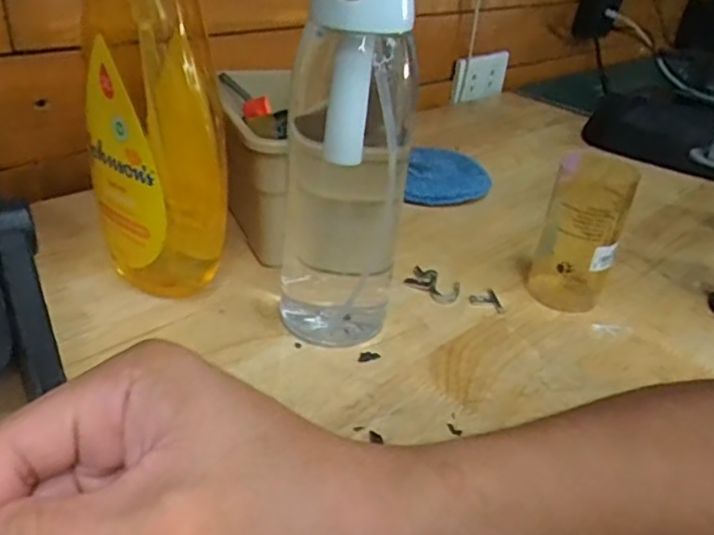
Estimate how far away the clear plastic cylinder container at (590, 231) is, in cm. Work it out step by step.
Edges: (605, 155), (555, 309)
Real span ~ 11.2 cm
Apparent span = sqrt((605 - 555)**2 + (309 - 155)**2) = 162 px
Focal length ~ 640 px
Depth = focal length * real span / apparent span = 640 * 11.2 / 162 = 44.2 cm
